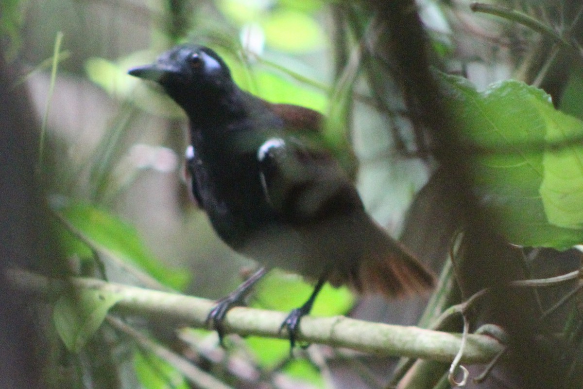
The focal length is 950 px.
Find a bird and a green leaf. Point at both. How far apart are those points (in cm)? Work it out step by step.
Bird: pixel (277, 188), depth ≈ 34.7 cm
Green leaf: pixel (120, 242), depth ≈ 39.1 cm
Offset in the image plane ≈ 6.9 cm
Depth offset = 39.1 − 34.7 = 4.4 cm
Distance = √(offset in the image plane² + depth offset²) = √(6.9² + 4.4²) = 8.2 cm
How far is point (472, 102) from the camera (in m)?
0.230
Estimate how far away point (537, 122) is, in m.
0.231
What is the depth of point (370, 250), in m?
0.365
